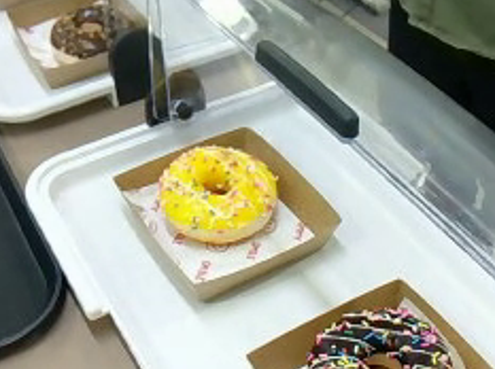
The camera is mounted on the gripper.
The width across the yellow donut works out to 9.2 centimetres.
